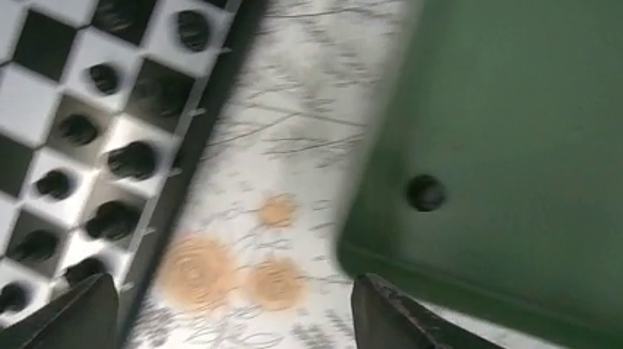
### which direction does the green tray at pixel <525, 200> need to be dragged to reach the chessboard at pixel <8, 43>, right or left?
left

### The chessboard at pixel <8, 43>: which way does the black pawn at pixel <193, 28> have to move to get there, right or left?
left

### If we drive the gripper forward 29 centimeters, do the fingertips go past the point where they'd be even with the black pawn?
yes

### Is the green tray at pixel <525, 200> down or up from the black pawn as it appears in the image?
down

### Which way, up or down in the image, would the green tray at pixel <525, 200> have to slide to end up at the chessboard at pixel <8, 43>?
up

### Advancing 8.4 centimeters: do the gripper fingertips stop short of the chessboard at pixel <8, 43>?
yes

